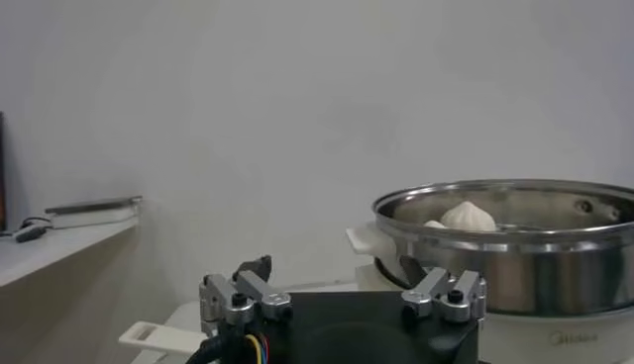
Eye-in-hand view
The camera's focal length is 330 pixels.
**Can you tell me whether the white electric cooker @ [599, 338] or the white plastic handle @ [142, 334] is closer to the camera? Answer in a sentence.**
It looks like the white electric cooker is nearer.

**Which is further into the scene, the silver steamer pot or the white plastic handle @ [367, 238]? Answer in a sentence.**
It would be the white plastic handle.

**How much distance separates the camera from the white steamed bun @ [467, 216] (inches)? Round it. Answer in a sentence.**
It's about 17 in away.

